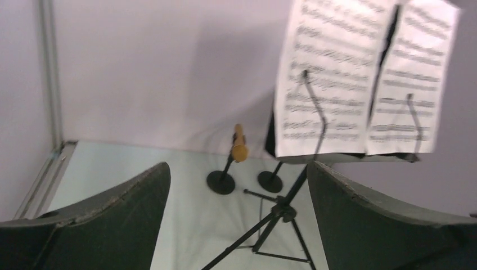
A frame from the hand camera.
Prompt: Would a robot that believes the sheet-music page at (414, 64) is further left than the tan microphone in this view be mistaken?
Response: yes

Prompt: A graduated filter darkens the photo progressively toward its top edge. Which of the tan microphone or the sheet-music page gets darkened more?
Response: the sheet-music page

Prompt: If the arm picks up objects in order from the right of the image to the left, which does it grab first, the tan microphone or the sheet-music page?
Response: the sheet-music page

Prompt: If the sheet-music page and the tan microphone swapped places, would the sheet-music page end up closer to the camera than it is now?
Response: no

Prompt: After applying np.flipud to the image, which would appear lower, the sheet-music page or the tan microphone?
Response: the sheet-music page

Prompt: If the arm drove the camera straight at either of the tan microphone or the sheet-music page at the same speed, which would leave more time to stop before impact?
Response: the tan microphone

